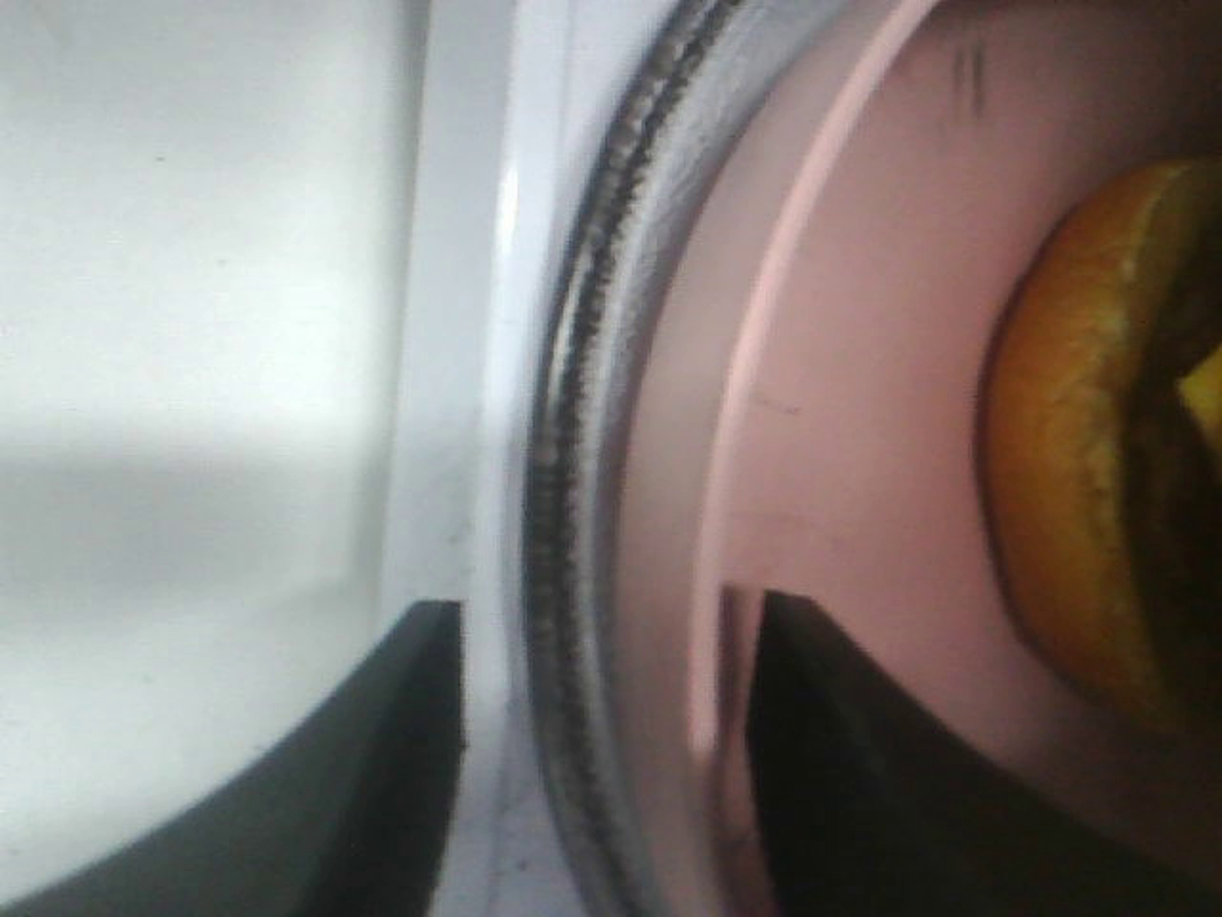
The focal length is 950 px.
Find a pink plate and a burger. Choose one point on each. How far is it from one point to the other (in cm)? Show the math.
Pink plate: at (860, 384), depth ≈ 15.1 cm
Burger: at (1091, 478), depth ≈ 15.1 cm
Difference in the image plane ≈ 3.9 cm
Depth difference = 15.1 − 15.1 = 0.0 cm
Total distance = √(difference in the image plane² + depth difference²) = √(3.9² + 0.0²) = 3.9 cm
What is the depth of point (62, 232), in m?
0.137
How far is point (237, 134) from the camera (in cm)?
14.8
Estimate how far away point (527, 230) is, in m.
0.121
